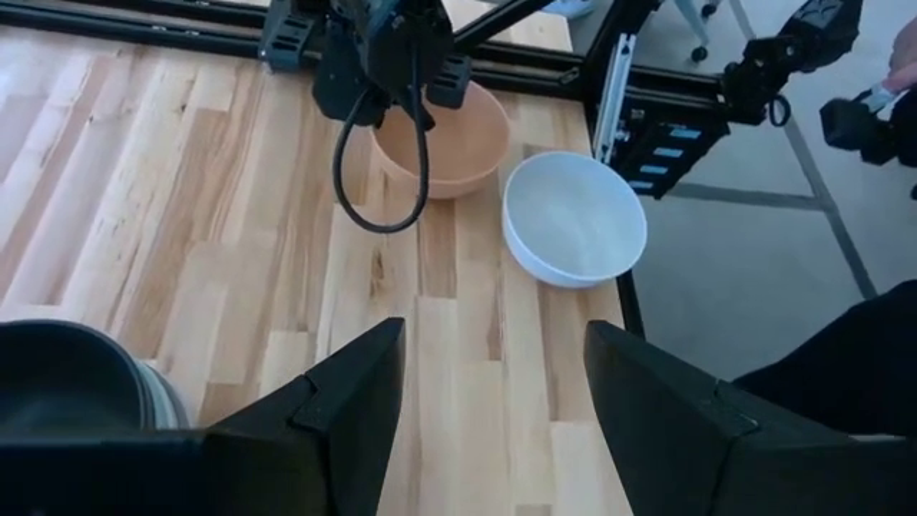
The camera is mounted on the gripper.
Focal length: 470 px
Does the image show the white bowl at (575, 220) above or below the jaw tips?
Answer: above
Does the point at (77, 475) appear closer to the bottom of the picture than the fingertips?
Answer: yes
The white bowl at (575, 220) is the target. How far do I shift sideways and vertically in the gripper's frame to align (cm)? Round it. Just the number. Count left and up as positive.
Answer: -11, -8
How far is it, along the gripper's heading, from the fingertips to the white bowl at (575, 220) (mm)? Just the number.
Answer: 403
